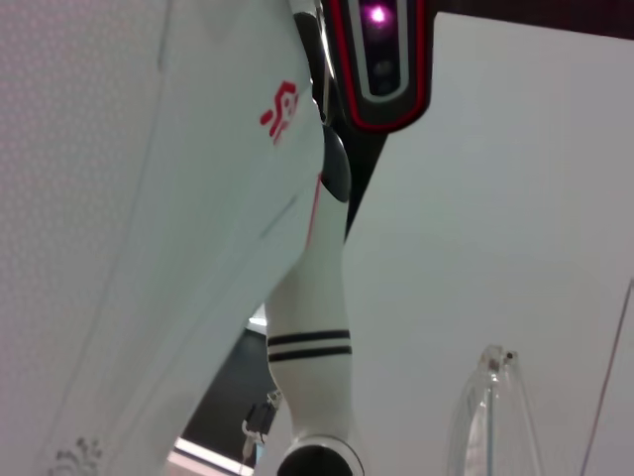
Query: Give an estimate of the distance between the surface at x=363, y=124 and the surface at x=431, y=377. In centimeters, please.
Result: roughly 42.0 cm
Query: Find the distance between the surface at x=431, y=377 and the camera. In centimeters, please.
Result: roughly 65.6 cm
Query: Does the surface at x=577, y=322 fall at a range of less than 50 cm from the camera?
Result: no
